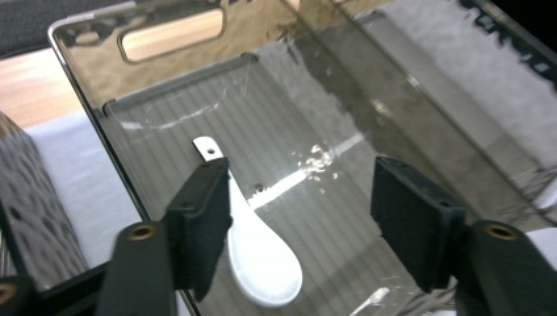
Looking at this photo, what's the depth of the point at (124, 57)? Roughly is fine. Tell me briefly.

About 209 mm.

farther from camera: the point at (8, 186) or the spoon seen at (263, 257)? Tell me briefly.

Looks like the spoon seen at (263, 257).

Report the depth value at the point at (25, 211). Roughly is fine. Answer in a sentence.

It's 137 mm away.

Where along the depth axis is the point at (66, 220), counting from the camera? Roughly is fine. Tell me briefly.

185 mm, roughly.

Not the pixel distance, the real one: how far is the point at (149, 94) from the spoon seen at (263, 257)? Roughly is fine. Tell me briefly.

Roughly 167 mm.

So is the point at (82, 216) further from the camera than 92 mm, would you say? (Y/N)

Y

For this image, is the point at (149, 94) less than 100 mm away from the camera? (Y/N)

N

